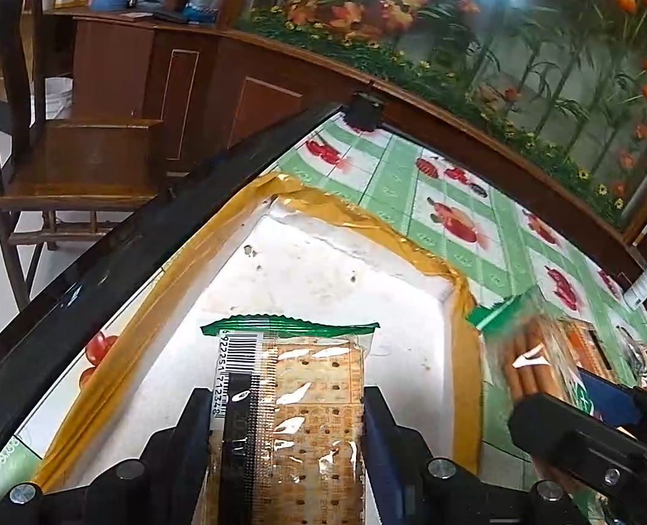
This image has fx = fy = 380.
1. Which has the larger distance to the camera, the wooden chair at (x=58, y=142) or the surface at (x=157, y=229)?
The wooden chair at (x=58, y=142) is deeper.
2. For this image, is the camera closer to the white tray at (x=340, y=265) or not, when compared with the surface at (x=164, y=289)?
no
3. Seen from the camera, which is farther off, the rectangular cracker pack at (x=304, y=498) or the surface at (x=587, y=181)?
The surface at (x=587, y=181) is the more distant one.
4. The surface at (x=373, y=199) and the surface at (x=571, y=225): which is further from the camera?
The surface at (x=571, y=225).
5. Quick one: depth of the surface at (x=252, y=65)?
Roughly 121.5 cm.
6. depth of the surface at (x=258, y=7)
The camera is 114.7 cm from the surface at (x=258, y=7).
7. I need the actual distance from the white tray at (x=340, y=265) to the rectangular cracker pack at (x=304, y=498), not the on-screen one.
Estimated: 22.4 cm.
